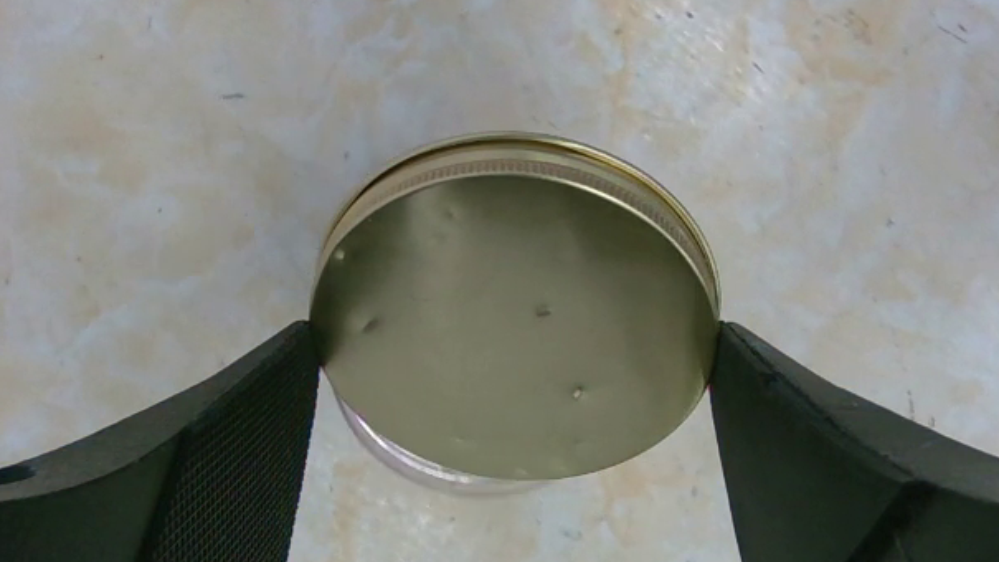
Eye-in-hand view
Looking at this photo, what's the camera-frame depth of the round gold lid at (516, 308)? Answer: 13.3 cm.
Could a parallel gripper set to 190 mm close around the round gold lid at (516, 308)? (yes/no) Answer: Yes.
